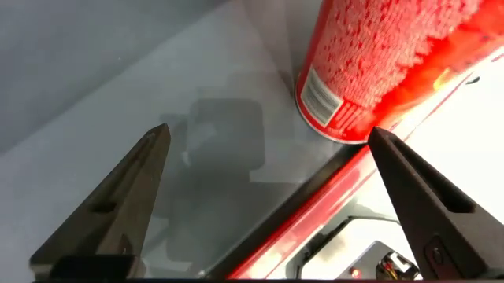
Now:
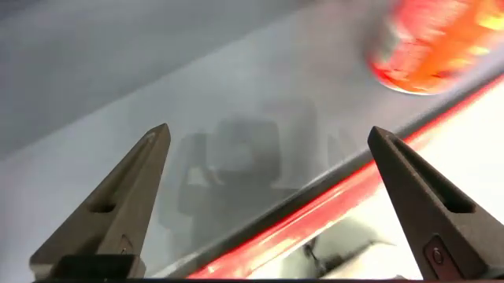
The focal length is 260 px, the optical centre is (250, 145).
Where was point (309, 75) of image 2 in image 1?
[235, 92]
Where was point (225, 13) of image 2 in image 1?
[126, 24]
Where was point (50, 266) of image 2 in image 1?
on the gripper
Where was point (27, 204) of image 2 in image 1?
out of view
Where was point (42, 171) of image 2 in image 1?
out of view
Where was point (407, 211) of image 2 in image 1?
on the gripper
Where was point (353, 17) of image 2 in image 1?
[280, 11]
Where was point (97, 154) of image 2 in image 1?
out of view
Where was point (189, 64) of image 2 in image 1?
[87, 97]
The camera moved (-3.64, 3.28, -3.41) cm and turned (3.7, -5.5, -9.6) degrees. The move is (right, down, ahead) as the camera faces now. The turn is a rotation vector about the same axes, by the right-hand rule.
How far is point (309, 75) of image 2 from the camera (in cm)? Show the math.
Same point in image 1: (235, 92)
Lens distortion: small
Corrected for the turn = (235, 92) rotated by (-3.7, 5.5, 9.6) degrees = (267, 110)
Parallax in x = 267 - 309 = -42 px
Pixels from centre = 267 - 250 = 17 px
Depth = (focal length × move right - pixels from centre × move ahead) / parallax = (260 × (-3.64) - 17 × (-3.41)) / (-42) = (-946.4 - (-57.97)) / (-42) = -888.43 / (-42) = 21.2 cm
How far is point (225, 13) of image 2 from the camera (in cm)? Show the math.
Same point in image 1: (126, 24)
Lens distortion: small
Corrected for the turn = (126, 24) rotated by (-3.7, 5.5, 9.6) degrees = (177, 32)
Parallax in x = 177 - 225 = -48 px
Pixels from centre = 177 - 250 = -73 px
Depth = (focal length × move right - pixels from centre × move ahead) / parallax = (260 × (-3.64) - (-73) × (-3.41)) / (-48) = (-946.4 - 248.93) / (-48) = -1195.33 / (-48) = 24.9 cm
